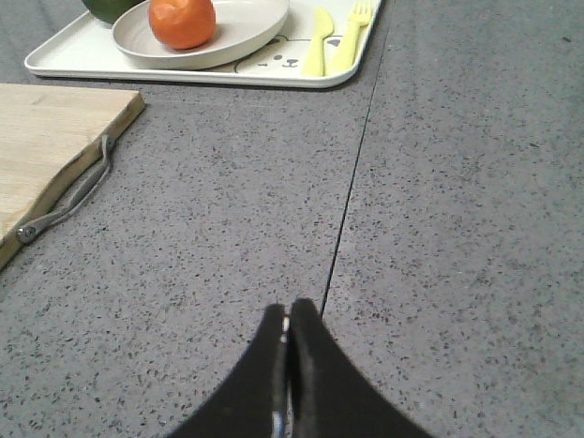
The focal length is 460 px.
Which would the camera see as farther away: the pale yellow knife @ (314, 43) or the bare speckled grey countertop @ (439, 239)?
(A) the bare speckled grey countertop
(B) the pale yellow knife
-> (B) the pale yellow knife
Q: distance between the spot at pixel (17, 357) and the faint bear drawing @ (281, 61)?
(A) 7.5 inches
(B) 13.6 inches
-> (B) 13.6 inches
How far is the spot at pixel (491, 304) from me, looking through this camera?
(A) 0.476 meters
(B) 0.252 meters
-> (B) 0.252 meters
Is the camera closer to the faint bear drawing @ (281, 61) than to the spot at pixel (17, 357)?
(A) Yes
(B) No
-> (B) No
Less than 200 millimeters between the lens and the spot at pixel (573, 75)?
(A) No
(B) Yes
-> (A) No
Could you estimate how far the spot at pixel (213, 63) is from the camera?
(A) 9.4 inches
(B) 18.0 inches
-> (B) 18.0 inches
